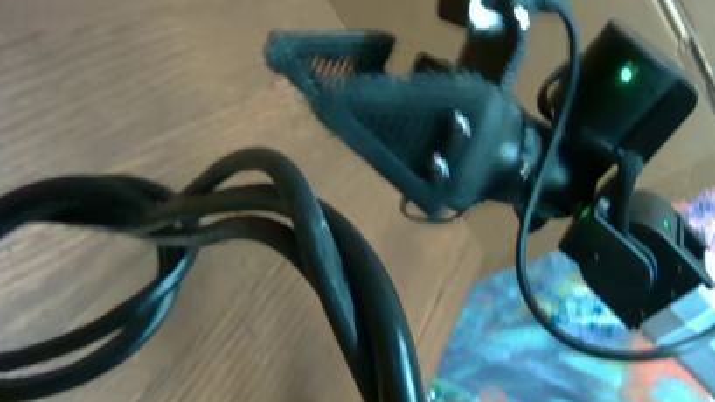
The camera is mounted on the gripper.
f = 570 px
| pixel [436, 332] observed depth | 78.1 cm |
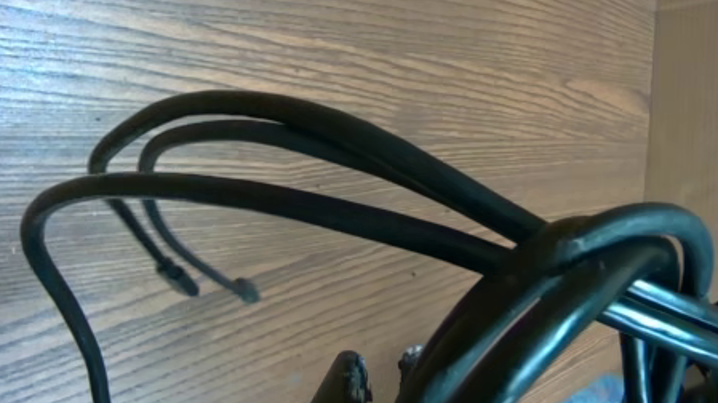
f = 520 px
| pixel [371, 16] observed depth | 41.9 cm |
